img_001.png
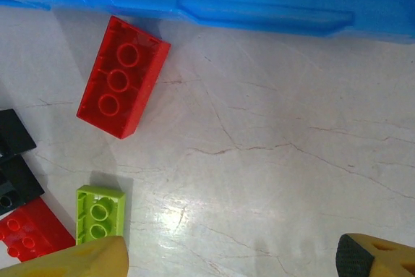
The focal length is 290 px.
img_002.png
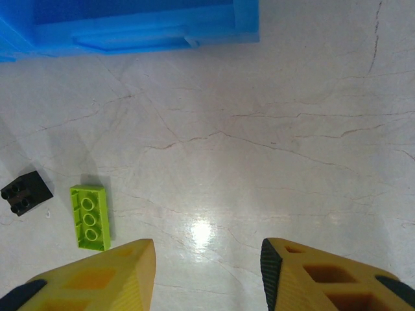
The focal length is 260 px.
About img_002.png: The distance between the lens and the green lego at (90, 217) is 24.8 cm.
